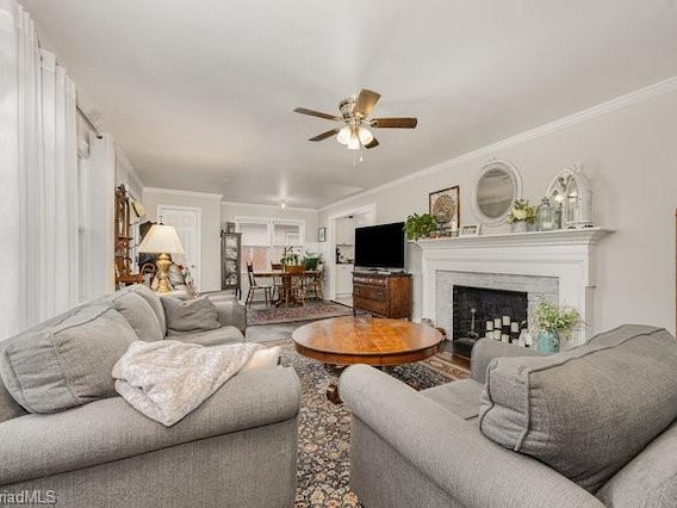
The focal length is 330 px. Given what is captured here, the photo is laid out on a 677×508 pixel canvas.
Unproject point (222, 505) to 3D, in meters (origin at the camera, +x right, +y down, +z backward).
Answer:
(-0.39, 0.84, -1.11)

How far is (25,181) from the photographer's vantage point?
1669mm

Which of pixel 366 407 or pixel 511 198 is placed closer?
pixel 366 407

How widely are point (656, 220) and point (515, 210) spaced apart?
3.43ft

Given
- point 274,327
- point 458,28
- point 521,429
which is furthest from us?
point 274,327

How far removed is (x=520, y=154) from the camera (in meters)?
3.41

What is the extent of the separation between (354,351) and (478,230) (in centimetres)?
248

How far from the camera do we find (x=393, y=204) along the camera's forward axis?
5.53 metres

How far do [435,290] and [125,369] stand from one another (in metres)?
3.93

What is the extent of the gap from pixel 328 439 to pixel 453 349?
2348 millimetres

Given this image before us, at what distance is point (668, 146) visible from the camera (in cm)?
232

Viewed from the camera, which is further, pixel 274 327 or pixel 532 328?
pixel 274 327

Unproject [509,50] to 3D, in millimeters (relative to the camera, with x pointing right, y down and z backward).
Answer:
(1072, -1271, -1994)

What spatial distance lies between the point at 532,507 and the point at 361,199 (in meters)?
6.14

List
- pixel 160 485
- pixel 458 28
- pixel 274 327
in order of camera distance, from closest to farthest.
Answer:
1. pixel 160 485
2. pixel 458 28
3. pixel 274 327

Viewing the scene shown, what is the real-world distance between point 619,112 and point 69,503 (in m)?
3.95

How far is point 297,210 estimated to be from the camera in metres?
8.47

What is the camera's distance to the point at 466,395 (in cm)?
153

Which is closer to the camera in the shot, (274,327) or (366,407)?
(366,407)

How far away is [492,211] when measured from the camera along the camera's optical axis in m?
3.71

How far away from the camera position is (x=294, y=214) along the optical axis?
8.47m

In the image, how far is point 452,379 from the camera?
2.79 metres

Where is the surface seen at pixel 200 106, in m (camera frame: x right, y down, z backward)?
(-1.17, -1.26, -2.85)
